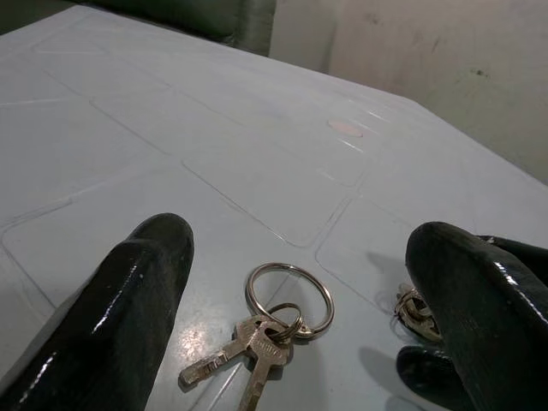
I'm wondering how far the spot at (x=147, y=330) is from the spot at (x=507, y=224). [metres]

Approximately 0.373 metres

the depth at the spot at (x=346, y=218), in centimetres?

Approximately 24.1 centimetres

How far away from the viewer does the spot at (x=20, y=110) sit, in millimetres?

Approximately 225 millimetres

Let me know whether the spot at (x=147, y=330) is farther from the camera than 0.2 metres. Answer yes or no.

No

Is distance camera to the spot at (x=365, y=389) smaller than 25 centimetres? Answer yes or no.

Yes

